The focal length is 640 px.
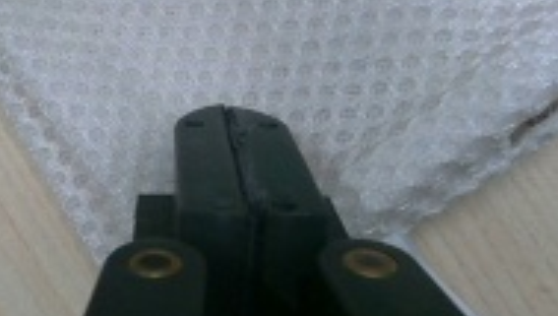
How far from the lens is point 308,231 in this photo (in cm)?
6.8

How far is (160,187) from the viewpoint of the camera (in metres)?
0.100

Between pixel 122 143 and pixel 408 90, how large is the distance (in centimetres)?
4.6

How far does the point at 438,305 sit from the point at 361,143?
4.6cm

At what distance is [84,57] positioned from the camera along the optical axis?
10.3cm

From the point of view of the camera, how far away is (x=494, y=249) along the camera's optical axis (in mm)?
114

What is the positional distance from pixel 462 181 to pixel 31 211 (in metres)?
0.072

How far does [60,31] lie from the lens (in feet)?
0.345

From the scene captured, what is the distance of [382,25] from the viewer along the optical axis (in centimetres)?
11.4

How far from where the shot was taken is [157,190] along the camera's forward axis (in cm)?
9.9

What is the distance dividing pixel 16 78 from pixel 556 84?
8.9 cm

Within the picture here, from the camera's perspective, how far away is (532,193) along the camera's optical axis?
11.6cm

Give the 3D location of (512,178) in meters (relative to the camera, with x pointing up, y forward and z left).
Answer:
(-0.003, 0.114, -0.038)

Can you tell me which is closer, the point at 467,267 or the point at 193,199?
the point at 193,199

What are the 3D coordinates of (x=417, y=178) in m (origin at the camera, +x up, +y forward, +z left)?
(-0.003, 0.100, -0.020)

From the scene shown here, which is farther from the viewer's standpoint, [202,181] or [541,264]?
[541,264]

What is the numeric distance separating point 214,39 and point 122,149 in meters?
0.024

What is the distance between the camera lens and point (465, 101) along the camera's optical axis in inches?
4.07

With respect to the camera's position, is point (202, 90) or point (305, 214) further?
point (202, 90)

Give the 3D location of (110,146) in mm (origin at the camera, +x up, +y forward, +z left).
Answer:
(2, 101, 27)
